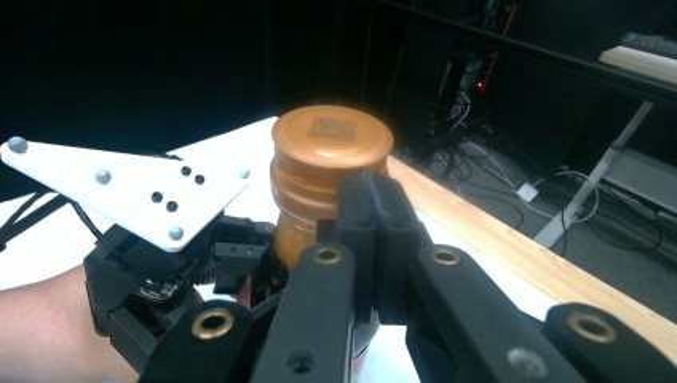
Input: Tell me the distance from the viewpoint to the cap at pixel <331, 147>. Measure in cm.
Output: The camera is 11.0 cm from the cap at pixel <331, 147>.
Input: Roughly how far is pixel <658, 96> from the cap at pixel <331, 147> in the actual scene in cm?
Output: approx 99.5 cm
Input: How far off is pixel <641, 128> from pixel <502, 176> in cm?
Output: Just about 58.4 cm.
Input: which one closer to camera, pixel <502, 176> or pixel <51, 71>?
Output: Pixel <51, 71>.
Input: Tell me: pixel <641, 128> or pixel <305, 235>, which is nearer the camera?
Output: Going with pixel <305, 235>.
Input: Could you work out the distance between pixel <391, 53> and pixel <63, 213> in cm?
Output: They're about 122.8 cm apart.
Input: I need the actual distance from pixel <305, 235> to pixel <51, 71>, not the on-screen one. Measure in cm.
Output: Estimated: 81.5 cm.
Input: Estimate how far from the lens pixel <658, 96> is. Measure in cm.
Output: 77.0 cm from the camera.
